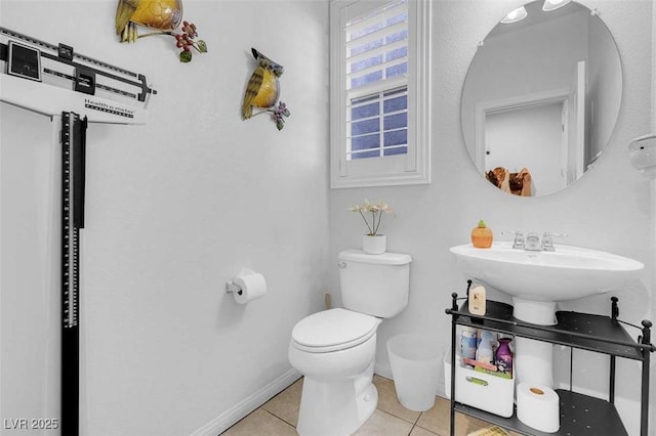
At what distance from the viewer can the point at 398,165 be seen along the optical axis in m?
1.85

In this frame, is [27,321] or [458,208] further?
[458,208]

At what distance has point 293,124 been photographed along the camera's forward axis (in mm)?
1847

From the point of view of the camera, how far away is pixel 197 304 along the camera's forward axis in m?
1.36

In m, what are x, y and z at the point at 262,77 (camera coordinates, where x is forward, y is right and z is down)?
(1.58, -0.33, -0.71)

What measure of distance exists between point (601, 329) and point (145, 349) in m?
1.74

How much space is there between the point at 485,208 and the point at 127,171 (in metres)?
1.59

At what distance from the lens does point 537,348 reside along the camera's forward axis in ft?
4.20

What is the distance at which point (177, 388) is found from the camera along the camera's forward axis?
1.30 m

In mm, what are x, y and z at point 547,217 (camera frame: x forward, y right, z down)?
(1444, 1016, -2)

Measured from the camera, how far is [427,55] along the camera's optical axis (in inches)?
68.0

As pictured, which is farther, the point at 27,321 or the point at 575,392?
the point at 575,392

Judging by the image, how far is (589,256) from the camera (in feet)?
4.00

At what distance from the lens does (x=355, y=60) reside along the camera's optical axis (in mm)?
1995

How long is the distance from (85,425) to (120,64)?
123 centimetres

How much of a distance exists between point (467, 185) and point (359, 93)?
0.90 meters

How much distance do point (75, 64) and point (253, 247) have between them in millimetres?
989

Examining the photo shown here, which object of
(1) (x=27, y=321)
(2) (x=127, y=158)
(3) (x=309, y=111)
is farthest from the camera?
(3) (x=309, y=111)

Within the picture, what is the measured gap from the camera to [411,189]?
1.82 meters

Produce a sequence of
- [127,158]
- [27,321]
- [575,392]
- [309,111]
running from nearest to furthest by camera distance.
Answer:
[27,321]
[127,158]
[575,392]
[309,111]

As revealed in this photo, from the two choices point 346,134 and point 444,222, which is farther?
point 346,134

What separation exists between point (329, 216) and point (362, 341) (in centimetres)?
96

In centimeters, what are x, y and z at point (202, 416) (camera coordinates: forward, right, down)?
(139, -56, 88)
